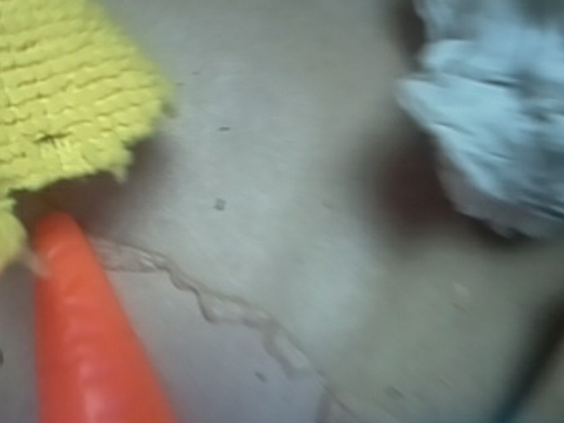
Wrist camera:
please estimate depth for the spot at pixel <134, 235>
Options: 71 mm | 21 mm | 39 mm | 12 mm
71 mm
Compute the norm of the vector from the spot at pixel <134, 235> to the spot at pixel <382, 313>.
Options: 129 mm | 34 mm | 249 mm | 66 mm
34 mm
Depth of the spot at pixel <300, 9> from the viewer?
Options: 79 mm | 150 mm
79 mm
